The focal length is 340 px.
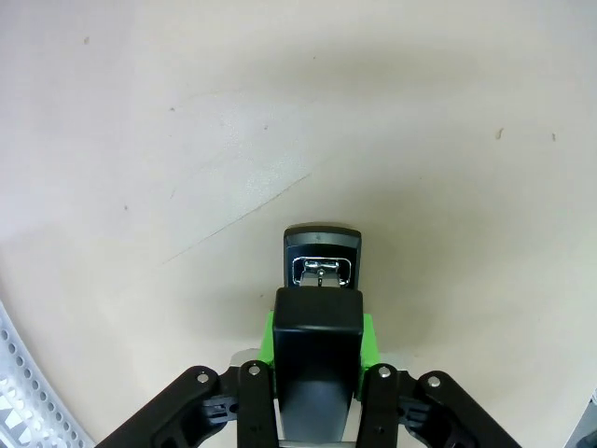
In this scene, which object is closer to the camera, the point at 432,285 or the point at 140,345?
the point at 432,285

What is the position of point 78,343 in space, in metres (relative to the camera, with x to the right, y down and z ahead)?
(-0.149, 0.076, 0.187)

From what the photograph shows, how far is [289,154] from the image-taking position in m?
0.138

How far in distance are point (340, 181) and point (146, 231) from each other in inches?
3.74

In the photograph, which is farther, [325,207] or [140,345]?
[140,345]

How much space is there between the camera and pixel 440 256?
149mm

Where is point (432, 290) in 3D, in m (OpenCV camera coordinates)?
(0.066, 0.029, 0.156)

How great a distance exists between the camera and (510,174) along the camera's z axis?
0.134 metres

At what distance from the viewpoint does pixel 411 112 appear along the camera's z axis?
0.129 m

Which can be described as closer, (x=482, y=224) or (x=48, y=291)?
(x=482, y=224)

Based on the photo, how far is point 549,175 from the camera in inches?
5.20

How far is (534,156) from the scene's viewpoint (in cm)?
13.0

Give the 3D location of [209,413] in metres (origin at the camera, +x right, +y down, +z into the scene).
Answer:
(-0.027, 0.056, 0.091)

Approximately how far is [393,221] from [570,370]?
0.627ft

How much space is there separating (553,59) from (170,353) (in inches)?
10.18

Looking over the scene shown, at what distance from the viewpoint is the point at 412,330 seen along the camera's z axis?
0.164m

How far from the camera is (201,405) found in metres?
0.088

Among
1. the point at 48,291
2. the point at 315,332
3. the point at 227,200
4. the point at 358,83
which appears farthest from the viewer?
the point at 48,291

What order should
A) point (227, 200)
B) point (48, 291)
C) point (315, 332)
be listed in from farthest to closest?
point (48, 291) → point (227, 200) → point (315, 332)

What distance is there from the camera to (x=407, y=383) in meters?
0.100

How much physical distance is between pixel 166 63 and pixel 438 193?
13.3 cm
